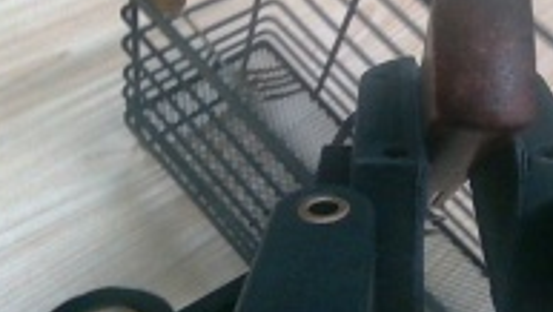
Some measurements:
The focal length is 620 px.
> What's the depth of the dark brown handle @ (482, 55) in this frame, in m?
0.076 m
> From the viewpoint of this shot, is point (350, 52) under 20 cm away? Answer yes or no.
no
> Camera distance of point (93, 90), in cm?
32.1 cm
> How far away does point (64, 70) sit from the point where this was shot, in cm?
32.4 cm
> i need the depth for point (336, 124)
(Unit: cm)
32.9 cm
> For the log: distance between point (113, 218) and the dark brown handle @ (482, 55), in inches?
9.4 in
